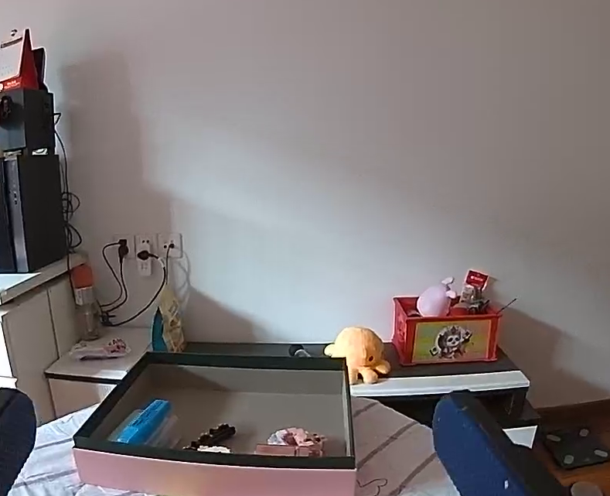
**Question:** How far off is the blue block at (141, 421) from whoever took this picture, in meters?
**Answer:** about 0.453 meters

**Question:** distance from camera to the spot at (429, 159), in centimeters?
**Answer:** about 152.8 centimeters

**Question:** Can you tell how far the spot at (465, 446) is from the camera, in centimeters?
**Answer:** about 9.5 centimeters

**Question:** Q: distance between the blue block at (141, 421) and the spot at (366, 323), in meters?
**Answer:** about 1.213 meters

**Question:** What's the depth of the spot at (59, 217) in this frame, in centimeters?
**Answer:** about 144.4 centimeters

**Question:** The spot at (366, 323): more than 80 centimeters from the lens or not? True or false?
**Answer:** true

